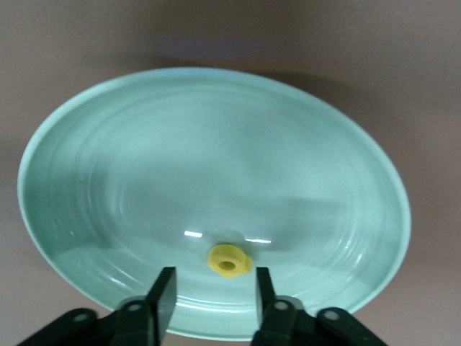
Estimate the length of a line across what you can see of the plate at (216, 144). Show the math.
True span ≈ 18.1 cm
Edges: (19, 172), (409, 237)
Span in the image = √((409 − 19)² + (237 − 172)²) = 395 px
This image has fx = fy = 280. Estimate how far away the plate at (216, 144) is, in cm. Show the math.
Distance from the camera = focal length × true span / span in the image = 280 × 18.1 / 395 = 12.8 cm
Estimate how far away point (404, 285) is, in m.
0.199
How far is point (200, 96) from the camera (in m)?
0.118
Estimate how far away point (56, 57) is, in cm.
12.1
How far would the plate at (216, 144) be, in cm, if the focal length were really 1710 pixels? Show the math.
Distance from the camera = focal length × true span / span in the image = 1710 × 18.1 / 395 = 78.4 cm
